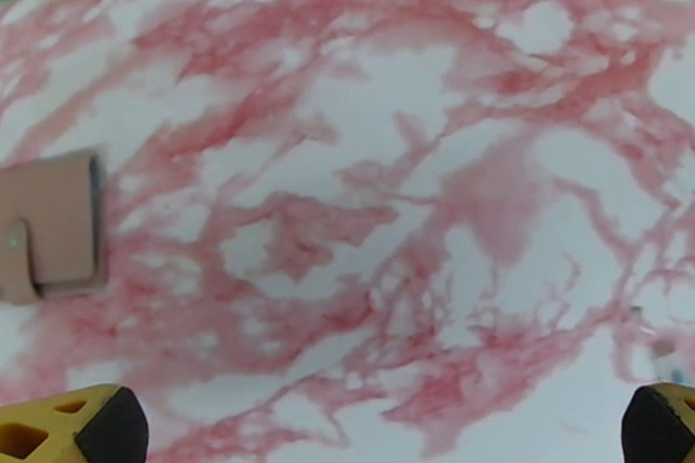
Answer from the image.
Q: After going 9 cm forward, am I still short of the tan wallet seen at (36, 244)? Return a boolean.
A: True
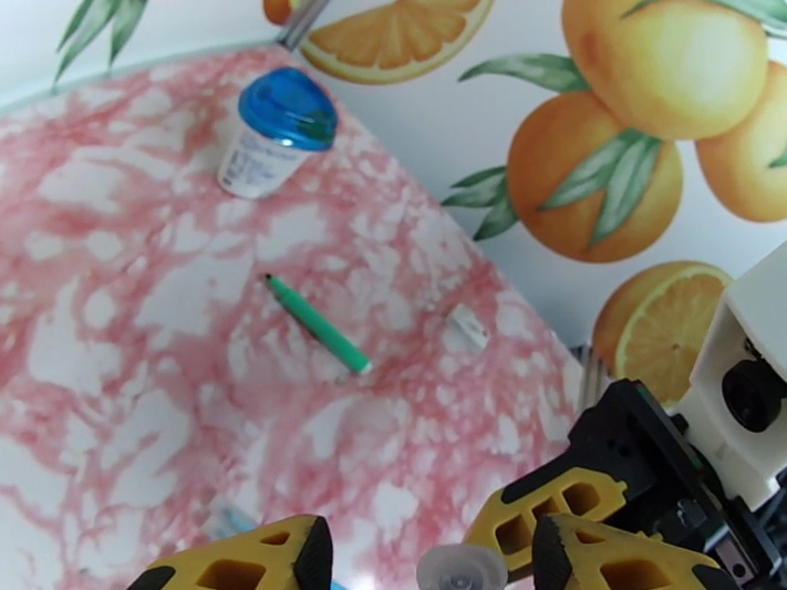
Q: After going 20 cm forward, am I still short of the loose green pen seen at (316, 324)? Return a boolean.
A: True
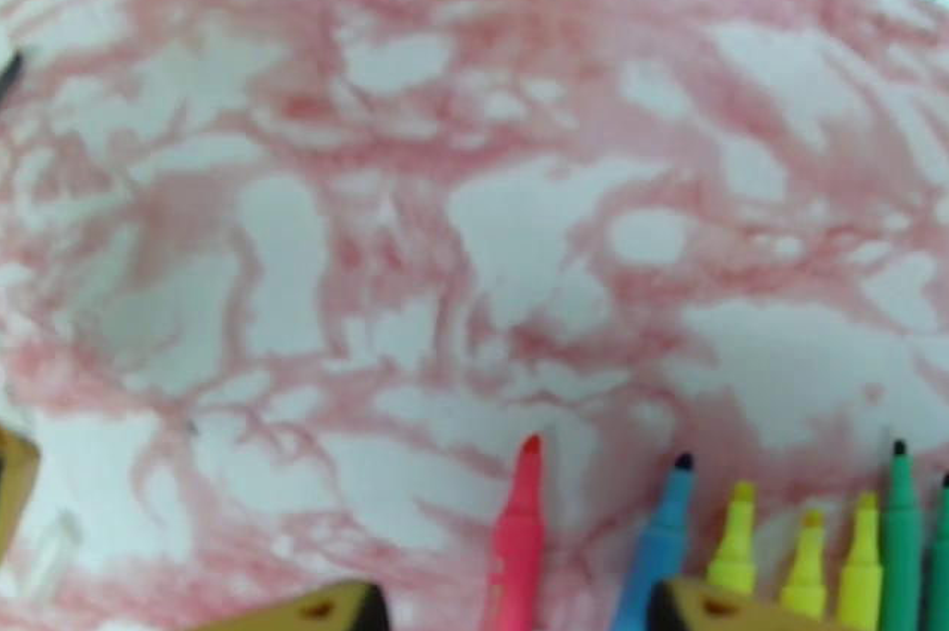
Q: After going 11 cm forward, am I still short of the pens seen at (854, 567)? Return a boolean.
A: False
